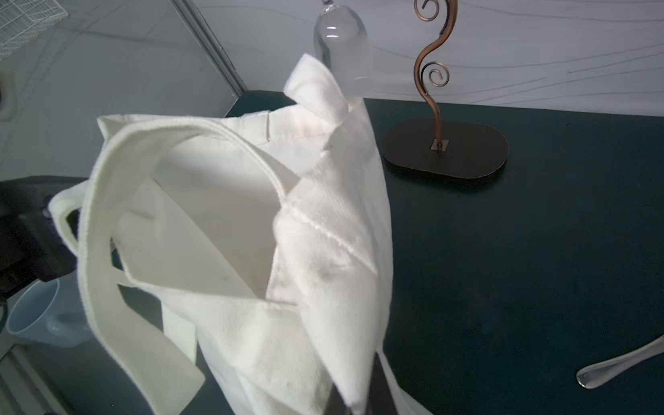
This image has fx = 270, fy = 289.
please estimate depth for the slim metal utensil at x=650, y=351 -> The slim metal utensil at x=650, y=351 sits about 10.1 in away.
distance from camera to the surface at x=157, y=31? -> 26.5 in or so.
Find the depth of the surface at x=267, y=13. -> Approximately 25.0 in.
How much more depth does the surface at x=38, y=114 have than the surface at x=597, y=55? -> Roughly 6.4 in.
